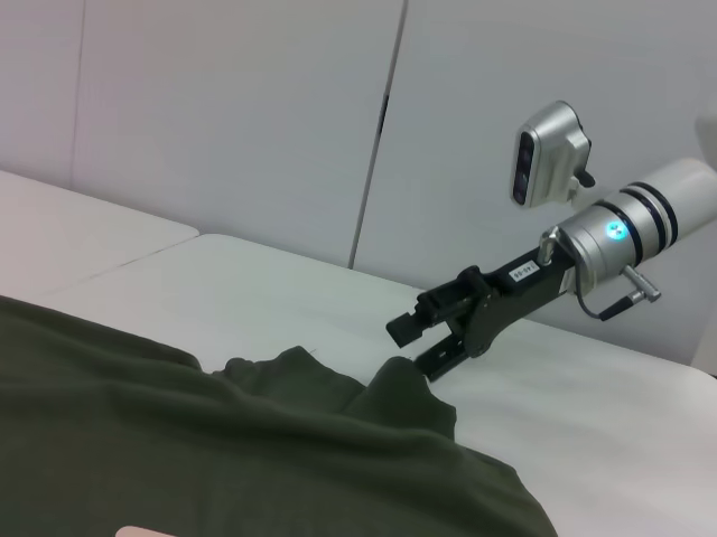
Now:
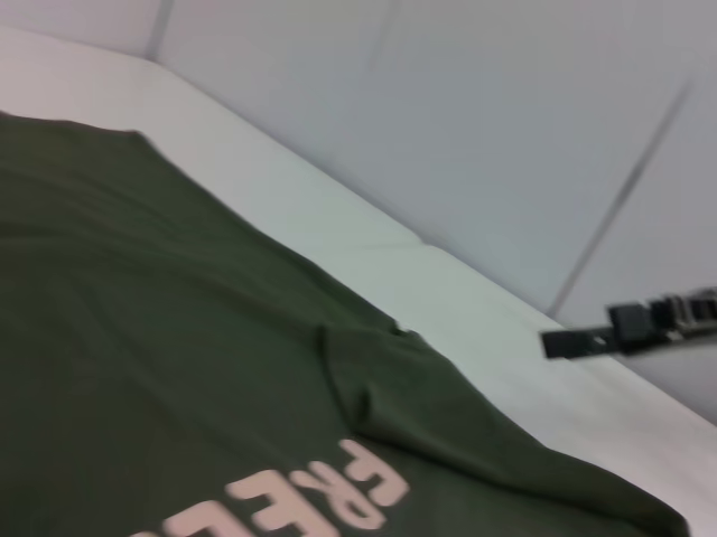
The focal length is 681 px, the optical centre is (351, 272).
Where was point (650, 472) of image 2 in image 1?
[479, 398]
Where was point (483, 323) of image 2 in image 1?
[282, 302]
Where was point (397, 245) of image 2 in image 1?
[169, 247]
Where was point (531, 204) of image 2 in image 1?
[296, 160]
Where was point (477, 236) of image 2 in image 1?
[255, 209]
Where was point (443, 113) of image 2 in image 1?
[173, 90]
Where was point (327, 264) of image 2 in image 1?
[82, 300]
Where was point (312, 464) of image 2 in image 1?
out of view
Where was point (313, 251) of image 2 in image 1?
[60, 290]
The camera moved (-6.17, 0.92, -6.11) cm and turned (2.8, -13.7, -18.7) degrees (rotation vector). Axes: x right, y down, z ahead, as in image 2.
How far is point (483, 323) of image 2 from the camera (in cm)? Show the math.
In image 1: (282, 302)
Lens distortion: small
Without the rotation = (282, 302) rotated by (-2.8, 13.7, 18.7) degrees = (431, 338)
Shift in x = 431 − 483 = -52 px
Pixels from centre = 431 − 351 = 80 px
Depth = (focal length × move right − pixels from centre × move ahead) ÷ shift = (681 × (-6.17) − 80 × (-6.11)) ÷ (-52) = (-4201.77 − (-488.8)) ÷ (-52) = -3712.97 ÷ (-52) = 71.4 cm
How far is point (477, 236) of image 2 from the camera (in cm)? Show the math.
In image 1: (255, 209)
Lens distortion: small
Without the rotation = (255, 209) rotated by (-2.8, 13.7, 18.7) degrees = (436, 241)
Shift in x = 436 − 477 = -41 px
Pixels from centre = 436 − 351 = 85 px
Depth = (focal length × move right − pixels from centre × move ahead) ÷ shift = (681 × (-6.17) − 85 × (-6.11)) ÷ (-41) = (-4201.77 − (-519.35)) ÷ (-41) = -3682.42 ÷ (-41) = 89.8 cm
